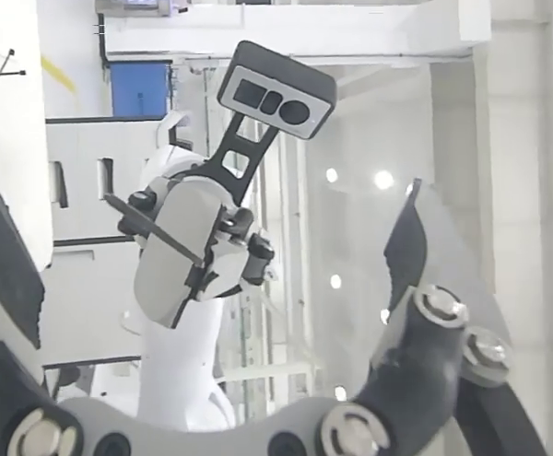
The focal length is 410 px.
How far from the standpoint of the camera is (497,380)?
8.7 cm

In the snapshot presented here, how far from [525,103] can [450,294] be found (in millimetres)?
3833

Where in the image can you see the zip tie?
(160, 237)

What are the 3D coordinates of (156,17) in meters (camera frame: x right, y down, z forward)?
(-0.920, -1.626, 2.796)

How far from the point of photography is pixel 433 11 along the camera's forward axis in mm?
3106

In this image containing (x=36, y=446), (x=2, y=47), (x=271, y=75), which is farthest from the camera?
(x=2, y=47)

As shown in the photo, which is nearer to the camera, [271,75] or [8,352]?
[8,352]

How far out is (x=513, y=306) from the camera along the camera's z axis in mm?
3544

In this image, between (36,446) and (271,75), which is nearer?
(36,446)

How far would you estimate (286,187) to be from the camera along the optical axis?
495.0cm

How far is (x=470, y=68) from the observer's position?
133.67 inches

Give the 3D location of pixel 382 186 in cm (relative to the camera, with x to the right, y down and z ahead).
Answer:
(94.0, -45.2, 412.9)

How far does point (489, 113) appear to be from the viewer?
3.284 metres

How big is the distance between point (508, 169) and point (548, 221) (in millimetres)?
494

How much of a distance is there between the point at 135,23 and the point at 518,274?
3.396 meters

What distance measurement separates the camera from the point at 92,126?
3.512 feet

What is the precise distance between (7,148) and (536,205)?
376.4 centimetres

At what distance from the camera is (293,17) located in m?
3.022
